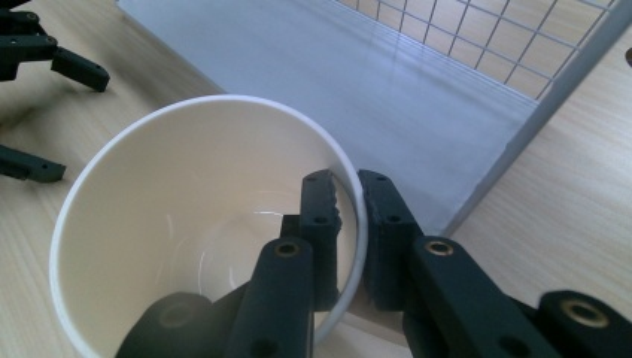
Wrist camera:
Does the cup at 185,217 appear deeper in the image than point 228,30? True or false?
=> false
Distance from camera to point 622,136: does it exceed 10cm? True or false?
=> true
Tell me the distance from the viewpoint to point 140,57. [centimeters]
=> Somewhere near 31cm.
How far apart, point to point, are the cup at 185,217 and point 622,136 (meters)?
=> Roughly 0.31m.
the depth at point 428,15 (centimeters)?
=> That's 32cm.
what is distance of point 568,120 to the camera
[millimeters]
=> 248mm.
